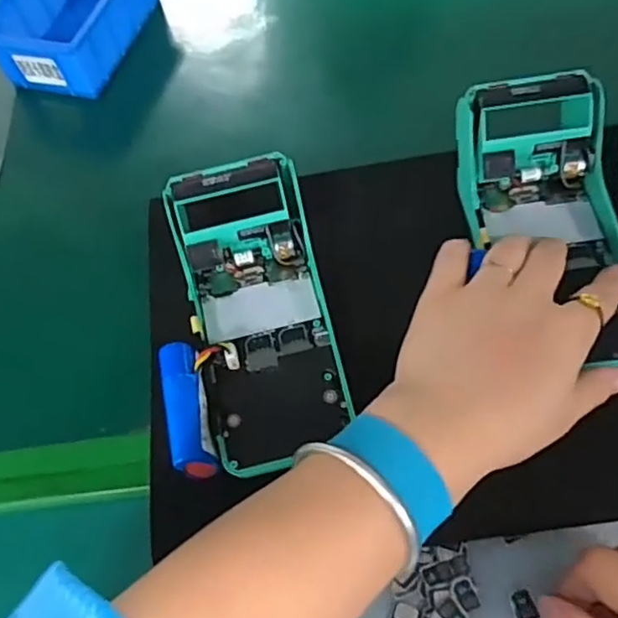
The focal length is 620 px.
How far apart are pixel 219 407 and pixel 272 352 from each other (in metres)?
0.044

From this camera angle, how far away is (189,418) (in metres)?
0.312

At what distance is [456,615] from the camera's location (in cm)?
30.6

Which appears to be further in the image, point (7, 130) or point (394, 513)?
point (7, 130)

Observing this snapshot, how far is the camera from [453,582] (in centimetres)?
31.4

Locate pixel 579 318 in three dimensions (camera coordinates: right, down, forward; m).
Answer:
(0.127, 0.005, 0.298)

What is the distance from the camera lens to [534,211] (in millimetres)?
380

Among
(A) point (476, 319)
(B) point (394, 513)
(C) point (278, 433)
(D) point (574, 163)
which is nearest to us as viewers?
(B) point (394, 513)

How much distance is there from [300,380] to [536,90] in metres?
0.207

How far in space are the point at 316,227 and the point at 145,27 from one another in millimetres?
273

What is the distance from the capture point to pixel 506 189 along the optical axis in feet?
1.278

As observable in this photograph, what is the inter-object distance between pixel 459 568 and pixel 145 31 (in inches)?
18.70

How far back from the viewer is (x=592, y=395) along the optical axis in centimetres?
31.7

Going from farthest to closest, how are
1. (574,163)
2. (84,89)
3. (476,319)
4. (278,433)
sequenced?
(84,89), (574,163), (278,433), (476,319)

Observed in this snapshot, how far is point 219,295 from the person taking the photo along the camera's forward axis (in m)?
0.375

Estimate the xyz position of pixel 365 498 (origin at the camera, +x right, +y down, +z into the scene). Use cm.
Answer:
(2.2, 7.5, 24.5)

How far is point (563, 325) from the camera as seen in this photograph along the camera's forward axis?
0.295 meters

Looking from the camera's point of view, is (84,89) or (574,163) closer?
(574,163)

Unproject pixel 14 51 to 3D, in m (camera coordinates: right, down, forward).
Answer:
(-0.234, -0.204, 0.496)

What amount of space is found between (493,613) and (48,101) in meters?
0.499

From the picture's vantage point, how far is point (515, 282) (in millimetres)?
310

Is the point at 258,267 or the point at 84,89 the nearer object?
the point at 258,267

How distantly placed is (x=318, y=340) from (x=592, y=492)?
0.523 feet
